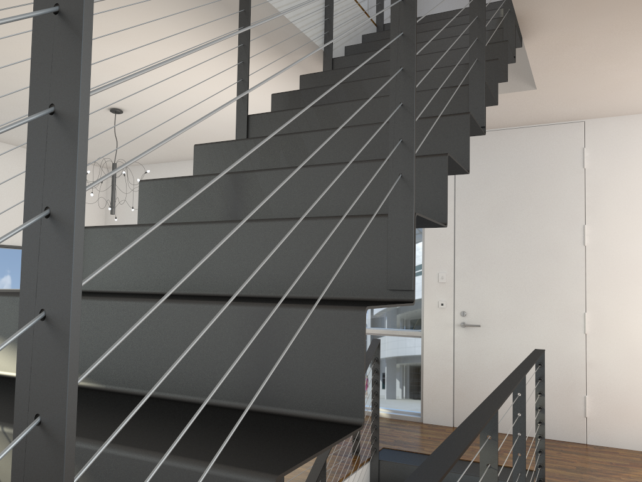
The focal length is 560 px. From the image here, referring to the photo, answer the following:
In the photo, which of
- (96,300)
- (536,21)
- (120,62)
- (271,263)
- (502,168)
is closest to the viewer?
(96,300)

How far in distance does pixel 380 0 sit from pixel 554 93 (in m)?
1.21

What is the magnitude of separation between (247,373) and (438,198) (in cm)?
62

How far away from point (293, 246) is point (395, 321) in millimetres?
3393

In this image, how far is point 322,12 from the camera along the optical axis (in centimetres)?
278

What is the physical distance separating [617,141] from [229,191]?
3.21m

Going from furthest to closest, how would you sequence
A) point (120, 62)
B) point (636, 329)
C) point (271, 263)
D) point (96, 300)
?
point (636, 329)
point (120, 62)
point (271, 263)
point (96, 300)

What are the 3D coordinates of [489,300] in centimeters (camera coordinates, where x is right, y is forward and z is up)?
(122, 404, -32)

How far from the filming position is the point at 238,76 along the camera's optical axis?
211cm

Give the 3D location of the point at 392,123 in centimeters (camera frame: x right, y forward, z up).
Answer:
(13, 104, 25)

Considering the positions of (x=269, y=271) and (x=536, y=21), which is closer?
(x=269, y=271)

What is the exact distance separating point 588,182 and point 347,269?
10.8ft

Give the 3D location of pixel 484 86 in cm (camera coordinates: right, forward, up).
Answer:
(50, 170, 52)

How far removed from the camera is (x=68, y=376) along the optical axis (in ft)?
1.13

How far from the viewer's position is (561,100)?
3.44 m

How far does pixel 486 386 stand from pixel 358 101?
2792 mm

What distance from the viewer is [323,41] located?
9.15 ft

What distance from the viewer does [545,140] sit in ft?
12.9

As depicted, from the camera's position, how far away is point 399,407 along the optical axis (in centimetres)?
439

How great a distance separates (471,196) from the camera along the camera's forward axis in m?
4.14

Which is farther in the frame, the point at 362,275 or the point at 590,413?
the point at 590,413

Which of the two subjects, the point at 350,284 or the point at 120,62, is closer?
the point at 350,284

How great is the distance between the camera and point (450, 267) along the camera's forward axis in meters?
4.18
